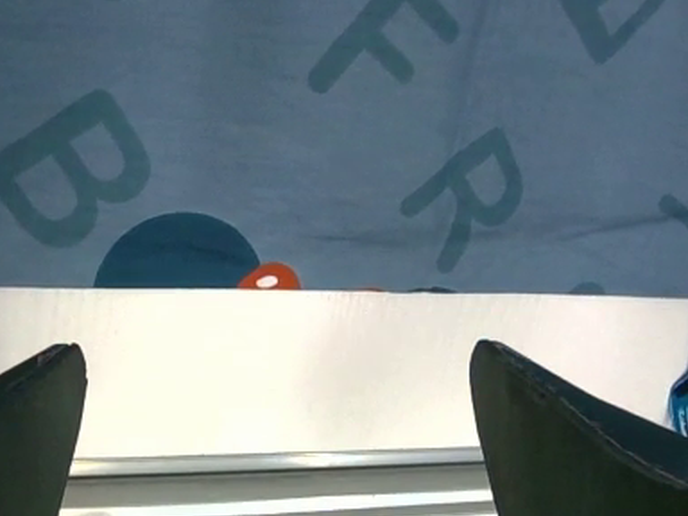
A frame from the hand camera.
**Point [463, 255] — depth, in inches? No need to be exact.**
13 in

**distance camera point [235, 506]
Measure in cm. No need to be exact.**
36 cm

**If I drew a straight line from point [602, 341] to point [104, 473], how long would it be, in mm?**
273 mm

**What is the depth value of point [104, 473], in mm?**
322 mm

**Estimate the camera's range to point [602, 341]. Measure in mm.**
400 mm

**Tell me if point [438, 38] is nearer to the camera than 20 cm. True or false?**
False

